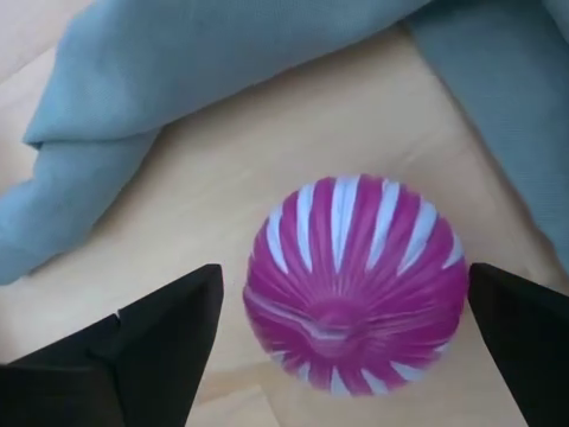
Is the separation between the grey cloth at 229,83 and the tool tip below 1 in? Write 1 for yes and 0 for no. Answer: 0
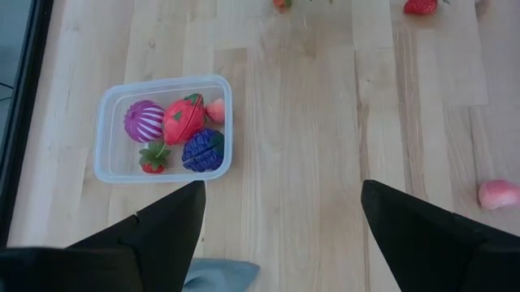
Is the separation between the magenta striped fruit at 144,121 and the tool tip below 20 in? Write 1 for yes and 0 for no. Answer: 1
